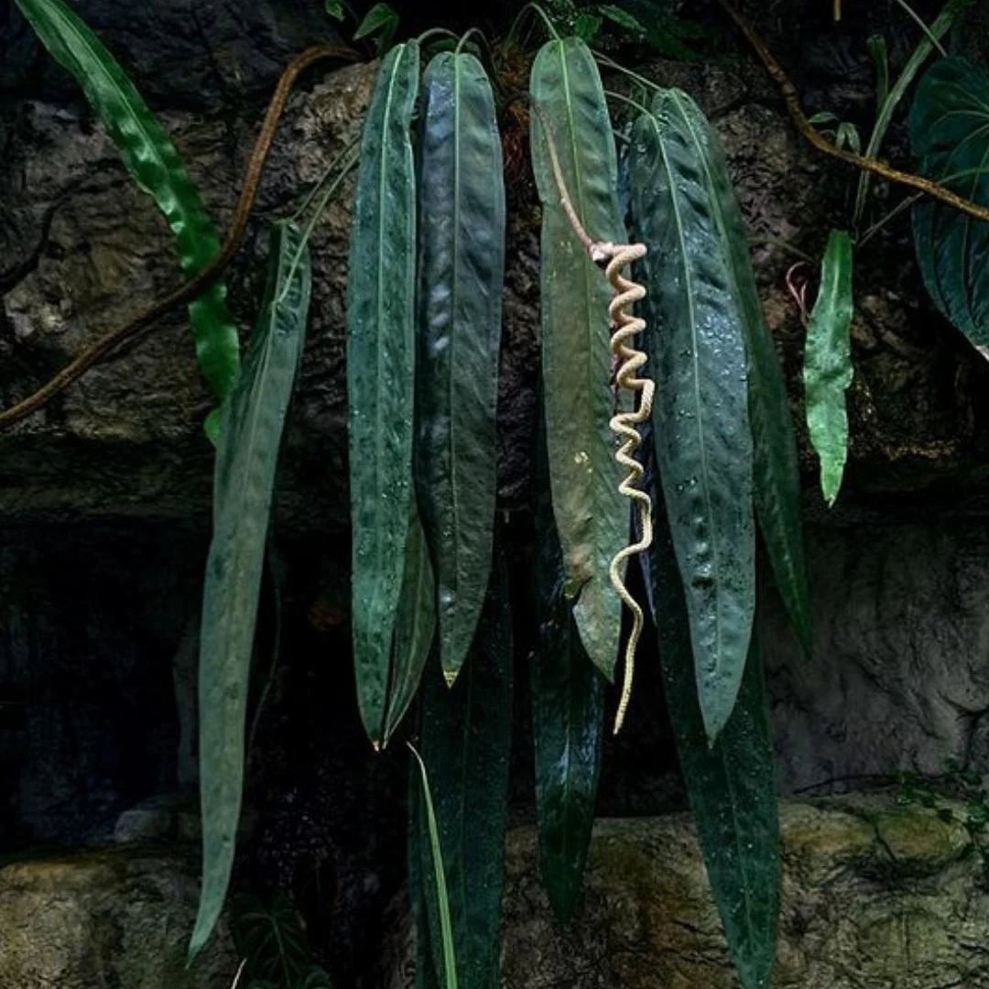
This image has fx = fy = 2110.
object length the long strap-shaped leaf located at <244, 558>:
0.50 meters
